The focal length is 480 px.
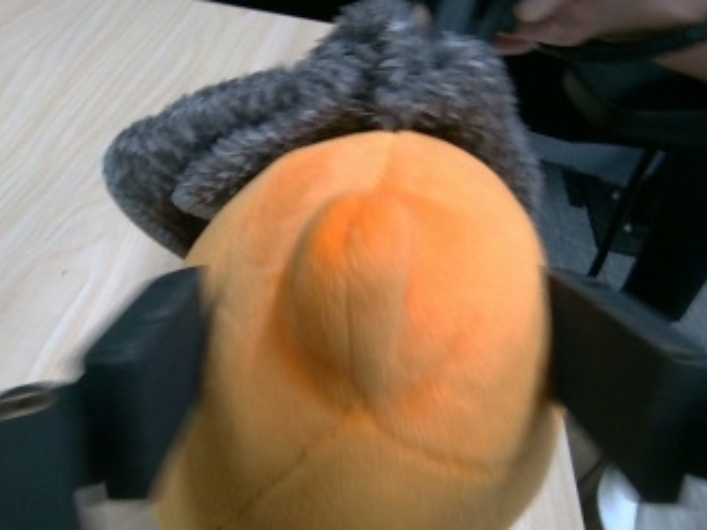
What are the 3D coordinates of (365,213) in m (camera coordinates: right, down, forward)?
(0.002, -0.009, 0.082)

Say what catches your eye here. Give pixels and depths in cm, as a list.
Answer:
- orange plush toy [370, 341]: 7.8 cm
- cloth [325, 122]: 12.0 cm

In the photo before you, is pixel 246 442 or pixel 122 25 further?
pixel 122 25

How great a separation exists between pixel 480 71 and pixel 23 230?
232 mm

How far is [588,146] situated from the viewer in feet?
4.56

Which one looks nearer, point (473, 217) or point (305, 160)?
point (473, 217)

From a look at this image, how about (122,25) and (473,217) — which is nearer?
(473,217)

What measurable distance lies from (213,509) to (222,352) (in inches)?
1.12

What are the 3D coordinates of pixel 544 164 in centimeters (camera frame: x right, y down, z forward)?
(58.4, -30.9, 149.7)

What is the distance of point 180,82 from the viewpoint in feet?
1.13

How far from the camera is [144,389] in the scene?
6.4cm

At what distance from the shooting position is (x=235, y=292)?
3.47 inches

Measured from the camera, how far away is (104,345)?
66 mm

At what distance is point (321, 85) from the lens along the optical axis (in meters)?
0.12

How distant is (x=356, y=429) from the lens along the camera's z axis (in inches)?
3.07

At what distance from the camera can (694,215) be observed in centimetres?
42.2

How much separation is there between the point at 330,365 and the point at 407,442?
18 mm

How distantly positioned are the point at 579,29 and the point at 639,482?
0.24 m
